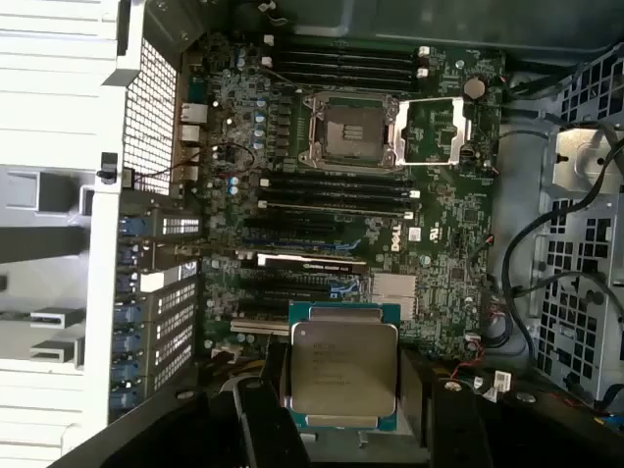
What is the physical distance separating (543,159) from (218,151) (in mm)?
330

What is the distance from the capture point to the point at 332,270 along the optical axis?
0.317 m

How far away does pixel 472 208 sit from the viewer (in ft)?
1.263

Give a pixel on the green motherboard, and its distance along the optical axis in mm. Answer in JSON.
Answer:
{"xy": [440, 244], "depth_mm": 386}

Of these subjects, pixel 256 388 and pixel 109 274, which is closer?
pixel 256 388

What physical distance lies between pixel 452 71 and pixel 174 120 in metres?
0.270

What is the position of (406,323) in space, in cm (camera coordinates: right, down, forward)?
(9.5, 9.0, 38.7)

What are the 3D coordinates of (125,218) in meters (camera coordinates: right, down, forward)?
(-0.127, -0.011, 0.262)

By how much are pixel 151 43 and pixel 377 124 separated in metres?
0.208

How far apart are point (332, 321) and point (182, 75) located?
0.294 m

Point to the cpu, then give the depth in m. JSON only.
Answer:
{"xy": [341, 366], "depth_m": 0.156}

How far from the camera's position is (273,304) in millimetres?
388

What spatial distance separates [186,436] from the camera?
9.4cm

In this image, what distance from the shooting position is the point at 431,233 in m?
0.386

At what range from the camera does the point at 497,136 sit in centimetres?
37.9

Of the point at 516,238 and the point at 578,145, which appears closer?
the point at 578,145

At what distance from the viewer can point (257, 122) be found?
0.378 m

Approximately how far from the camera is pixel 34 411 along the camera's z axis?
0.424m

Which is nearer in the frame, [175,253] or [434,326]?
[175,253]
